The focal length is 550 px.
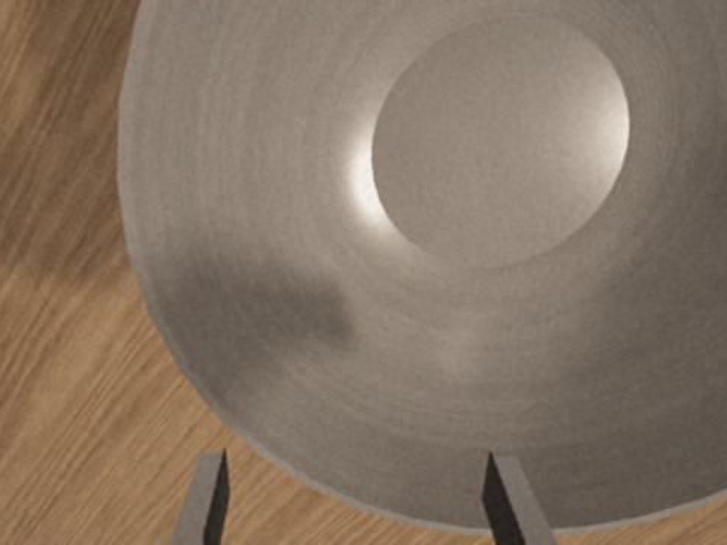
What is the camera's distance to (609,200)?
0.619 feet

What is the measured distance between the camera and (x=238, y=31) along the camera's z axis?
5.08 inches

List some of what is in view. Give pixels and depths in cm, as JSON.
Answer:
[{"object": "bowl", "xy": [479, 242], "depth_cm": 19.4}]

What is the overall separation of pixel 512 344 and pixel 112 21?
167mm

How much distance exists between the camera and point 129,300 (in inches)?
8.07

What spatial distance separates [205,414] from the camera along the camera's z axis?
0.231 metres

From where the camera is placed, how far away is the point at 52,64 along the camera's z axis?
166 millimetres

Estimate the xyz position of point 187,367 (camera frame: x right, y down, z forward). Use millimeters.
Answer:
(-45, 24, 137)

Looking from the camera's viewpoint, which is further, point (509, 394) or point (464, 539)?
point (464, 539)

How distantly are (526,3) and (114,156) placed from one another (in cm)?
13.6

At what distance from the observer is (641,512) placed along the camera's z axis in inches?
6.50

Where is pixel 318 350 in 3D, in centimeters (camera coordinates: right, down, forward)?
(-1.5, 2.5, 17.8)

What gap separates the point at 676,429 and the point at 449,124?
115 millimetres

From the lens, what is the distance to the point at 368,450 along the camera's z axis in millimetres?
173

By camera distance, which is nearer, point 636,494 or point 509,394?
point 636,494

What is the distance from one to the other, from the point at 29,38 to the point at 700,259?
0.219 m

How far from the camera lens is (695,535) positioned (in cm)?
27.1

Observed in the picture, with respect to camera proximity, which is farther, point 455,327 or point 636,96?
point 455,327
